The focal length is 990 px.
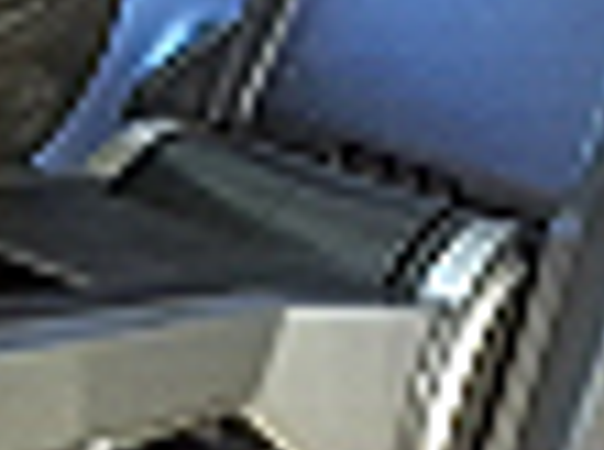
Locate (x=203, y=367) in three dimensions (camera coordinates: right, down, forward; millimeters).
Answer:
(-23, 35, 261)

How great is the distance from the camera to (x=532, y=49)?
0.455 metres

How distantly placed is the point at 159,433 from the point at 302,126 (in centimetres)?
26.3

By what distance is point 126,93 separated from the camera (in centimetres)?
51.3

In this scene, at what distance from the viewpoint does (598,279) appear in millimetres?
379

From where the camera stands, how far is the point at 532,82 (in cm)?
45.0

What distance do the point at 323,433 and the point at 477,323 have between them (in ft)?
0.214

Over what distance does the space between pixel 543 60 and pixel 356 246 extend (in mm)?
150

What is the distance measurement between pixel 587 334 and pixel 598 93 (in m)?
0.119

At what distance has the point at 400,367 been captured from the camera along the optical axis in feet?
1.091

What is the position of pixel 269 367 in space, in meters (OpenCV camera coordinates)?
(-0.008, 0.040, 0.290)

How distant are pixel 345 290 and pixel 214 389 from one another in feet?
0.234

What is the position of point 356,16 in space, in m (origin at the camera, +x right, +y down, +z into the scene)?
(0.028, -0.105, 0.501)

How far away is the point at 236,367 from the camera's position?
27.3 centimetres

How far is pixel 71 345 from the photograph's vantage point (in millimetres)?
226

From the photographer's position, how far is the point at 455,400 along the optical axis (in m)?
0.347

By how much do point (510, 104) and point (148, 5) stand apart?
0.194m

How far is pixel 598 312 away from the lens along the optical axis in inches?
14.92
